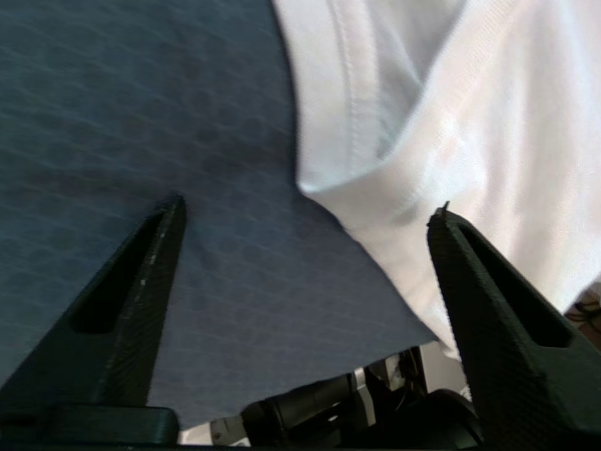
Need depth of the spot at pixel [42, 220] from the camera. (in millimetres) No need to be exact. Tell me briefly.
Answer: Maybe 93 millimetres.
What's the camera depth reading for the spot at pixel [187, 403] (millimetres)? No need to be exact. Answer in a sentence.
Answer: That's 137 millimetres.
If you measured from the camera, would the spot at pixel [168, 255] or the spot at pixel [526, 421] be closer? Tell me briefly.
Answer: Looks like the spot at pixel [526, 421].
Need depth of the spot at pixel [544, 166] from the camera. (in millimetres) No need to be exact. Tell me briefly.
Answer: Roughly 157 millimetres from the viewpoint.
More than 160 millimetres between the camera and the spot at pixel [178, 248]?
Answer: no
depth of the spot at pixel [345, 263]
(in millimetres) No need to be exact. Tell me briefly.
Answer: 143 millimetres from the camera.
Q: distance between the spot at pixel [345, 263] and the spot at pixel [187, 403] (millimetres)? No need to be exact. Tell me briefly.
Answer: About 73 millimetres, straight-line.
